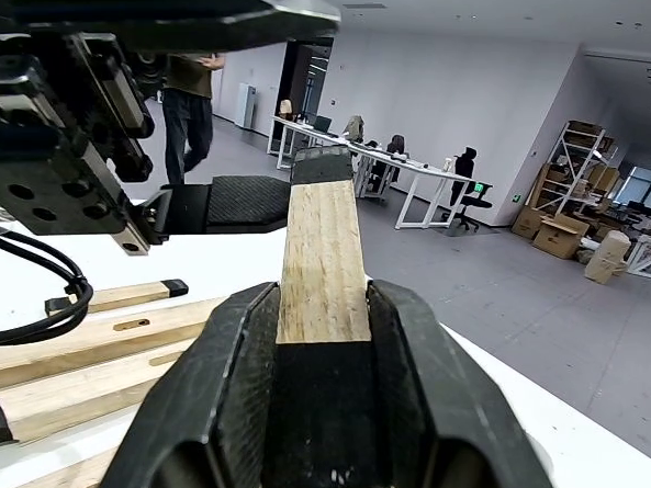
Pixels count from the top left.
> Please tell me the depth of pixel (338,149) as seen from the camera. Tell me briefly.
About 0.154 m from the camera.
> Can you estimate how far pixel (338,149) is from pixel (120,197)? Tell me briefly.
About 0.093 m apart.
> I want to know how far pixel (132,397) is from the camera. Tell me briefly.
Close to 0.245 m.
